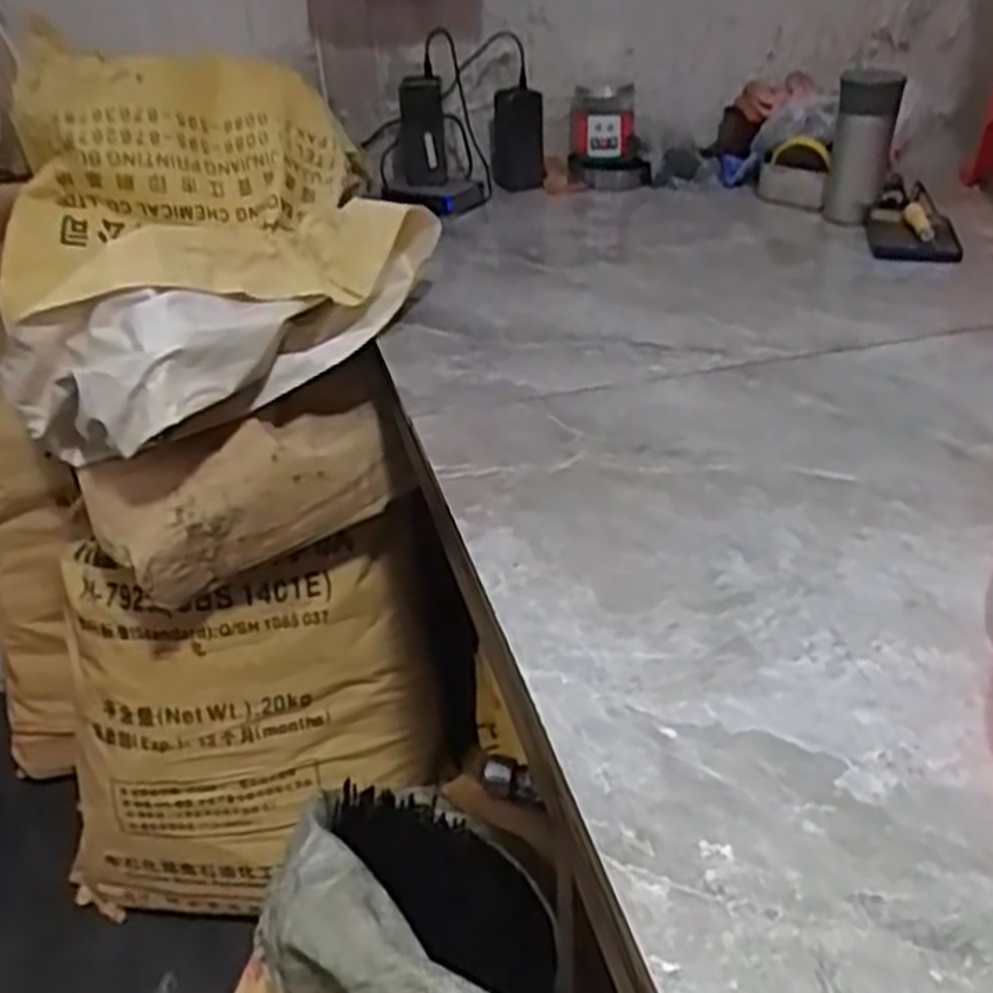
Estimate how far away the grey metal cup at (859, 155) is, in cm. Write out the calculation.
Edges: (875, 69), (853, 224)
True span ≈ 18.6 cm
Span in the image = √((875 − 853)² + (224 − 69)²) = 157 px
Focal length ≈ 990 px
Distance = focal length × true span ÷ span in the image = 990 × 18.6 ÷ 157 = 117.3 cm
